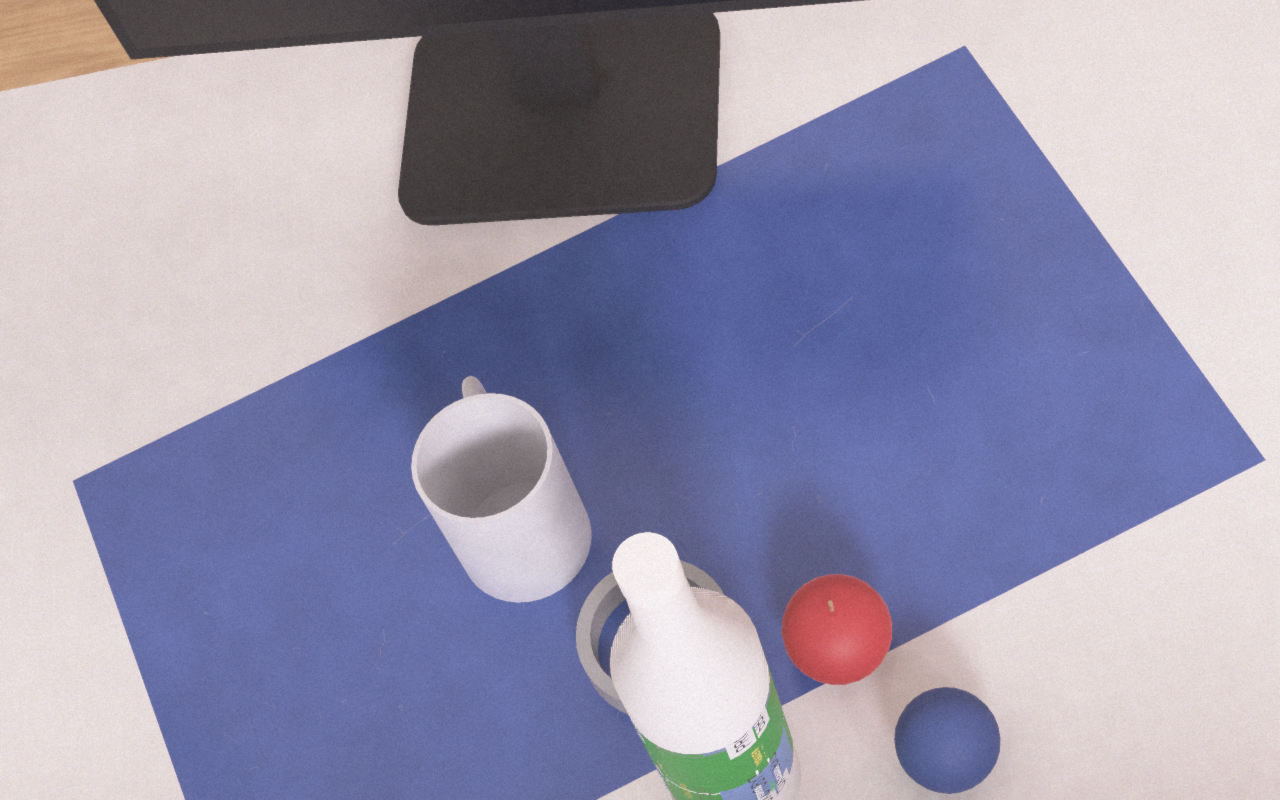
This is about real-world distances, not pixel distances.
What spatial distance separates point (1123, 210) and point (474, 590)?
0.48 meters

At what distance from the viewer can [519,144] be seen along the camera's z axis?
1.43m

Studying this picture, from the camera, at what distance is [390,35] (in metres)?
1.37

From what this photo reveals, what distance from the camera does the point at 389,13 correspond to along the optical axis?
1350 millimetres

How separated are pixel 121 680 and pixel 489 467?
0.872 feet

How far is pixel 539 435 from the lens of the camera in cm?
123.4

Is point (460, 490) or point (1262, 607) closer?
point (1262, 607)

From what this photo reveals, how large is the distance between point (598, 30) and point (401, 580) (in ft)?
1.40

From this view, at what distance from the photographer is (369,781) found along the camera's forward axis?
123.7cm

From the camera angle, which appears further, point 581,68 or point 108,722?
point 581,68

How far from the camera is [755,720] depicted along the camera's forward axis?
3.455ft

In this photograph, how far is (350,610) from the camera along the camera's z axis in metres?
1.29

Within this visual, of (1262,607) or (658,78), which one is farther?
(658,78)

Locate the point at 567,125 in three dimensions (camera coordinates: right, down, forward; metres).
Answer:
(-0.050, -0.188, 1.432)

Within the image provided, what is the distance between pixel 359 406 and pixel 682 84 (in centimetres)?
31.3

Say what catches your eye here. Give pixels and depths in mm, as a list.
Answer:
- ball (947, 740): 1129 mm
- bottle (697, 683): 1003 mm

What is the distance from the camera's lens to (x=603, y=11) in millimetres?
1340

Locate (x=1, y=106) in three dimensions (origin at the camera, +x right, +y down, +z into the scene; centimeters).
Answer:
(-47.2, -21.7, 154.5)
